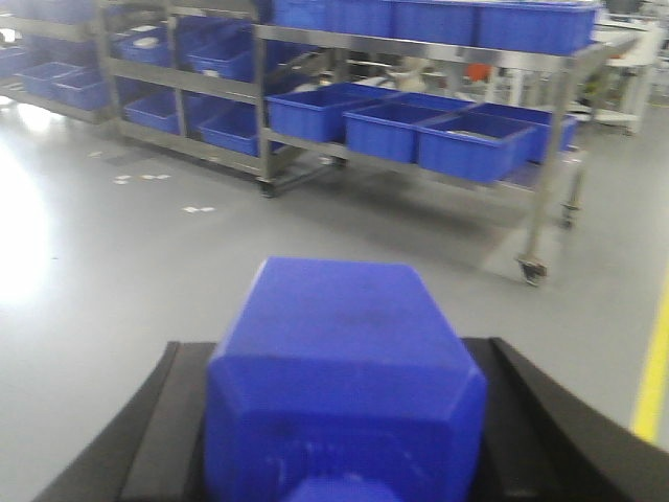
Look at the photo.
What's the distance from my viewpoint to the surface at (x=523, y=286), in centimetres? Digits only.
203.5
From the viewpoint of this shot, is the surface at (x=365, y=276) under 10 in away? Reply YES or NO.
YES
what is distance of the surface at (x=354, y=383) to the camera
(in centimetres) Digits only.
7.7
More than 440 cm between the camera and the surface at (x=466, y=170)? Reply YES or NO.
NO
